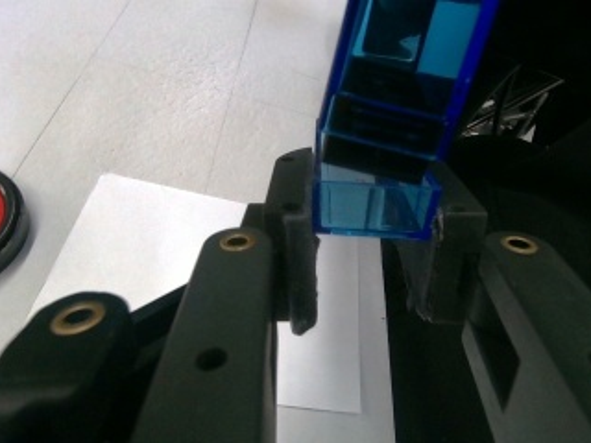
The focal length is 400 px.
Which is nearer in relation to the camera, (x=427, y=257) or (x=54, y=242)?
(x=427, y=257)

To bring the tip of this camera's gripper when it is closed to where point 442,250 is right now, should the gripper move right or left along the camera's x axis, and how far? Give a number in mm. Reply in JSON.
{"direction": "right", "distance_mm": 19}

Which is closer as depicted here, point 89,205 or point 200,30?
point 89,205

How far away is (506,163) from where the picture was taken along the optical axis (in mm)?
343

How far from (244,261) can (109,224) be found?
0.519 ft

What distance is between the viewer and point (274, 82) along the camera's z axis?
311mm

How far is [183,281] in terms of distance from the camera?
202 millimetres

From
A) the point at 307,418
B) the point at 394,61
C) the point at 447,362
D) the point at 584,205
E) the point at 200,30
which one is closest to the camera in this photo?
the point at 394,61

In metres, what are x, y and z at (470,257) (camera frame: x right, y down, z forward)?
(0.039, 0.008, 0.087)

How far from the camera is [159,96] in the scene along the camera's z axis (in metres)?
0.27

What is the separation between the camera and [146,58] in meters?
0.29

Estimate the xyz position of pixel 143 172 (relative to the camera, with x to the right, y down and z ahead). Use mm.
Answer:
(-85, -28, 233)

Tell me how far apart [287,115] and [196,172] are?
0.09m

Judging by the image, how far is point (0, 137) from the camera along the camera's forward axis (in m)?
0.22

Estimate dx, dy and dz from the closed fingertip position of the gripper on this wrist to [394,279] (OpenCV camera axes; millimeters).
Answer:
(47, 40, 133)

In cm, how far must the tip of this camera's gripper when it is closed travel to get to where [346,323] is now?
11.9

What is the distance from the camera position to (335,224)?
9.4 centimetres

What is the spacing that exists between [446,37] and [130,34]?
0.28m

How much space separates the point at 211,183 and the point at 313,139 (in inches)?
3.29

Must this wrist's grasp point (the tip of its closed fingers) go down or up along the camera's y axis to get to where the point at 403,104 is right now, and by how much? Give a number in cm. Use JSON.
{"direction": "up", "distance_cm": 2.2}

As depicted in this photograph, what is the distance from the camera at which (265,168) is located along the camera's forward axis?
0.844 feet

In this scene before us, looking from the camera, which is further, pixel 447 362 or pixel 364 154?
pixel 447 362

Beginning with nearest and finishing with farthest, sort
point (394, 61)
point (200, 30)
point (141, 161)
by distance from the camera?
point (394, 61)
point (141, 161)
point (200, 30)

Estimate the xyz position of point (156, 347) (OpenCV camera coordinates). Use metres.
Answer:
(-0.024, 0.022, 0.072)

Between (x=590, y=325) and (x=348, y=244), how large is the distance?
18.4cm

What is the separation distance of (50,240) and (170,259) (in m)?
0.05

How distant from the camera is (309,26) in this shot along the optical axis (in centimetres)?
37.3
